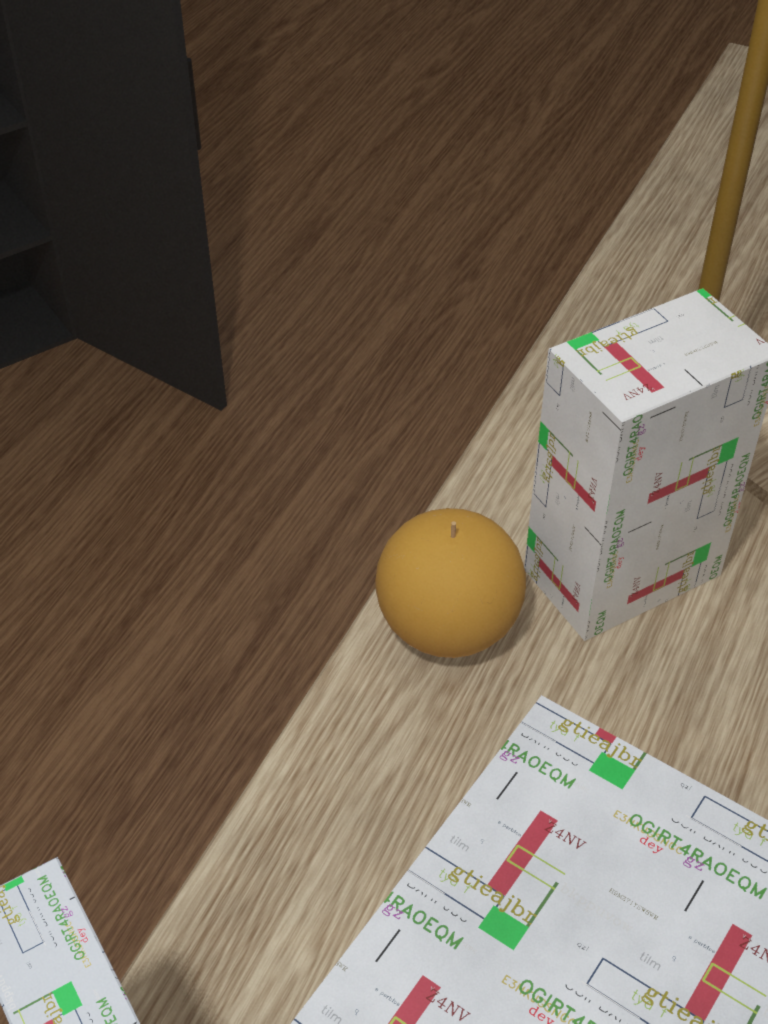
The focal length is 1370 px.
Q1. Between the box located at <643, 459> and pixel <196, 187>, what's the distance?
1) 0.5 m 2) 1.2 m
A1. 2

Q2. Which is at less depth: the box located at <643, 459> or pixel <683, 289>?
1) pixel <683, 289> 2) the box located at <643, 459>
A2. 2

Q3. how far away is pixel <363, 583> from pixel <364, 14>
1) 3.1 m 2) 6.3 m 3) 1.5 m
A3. 3

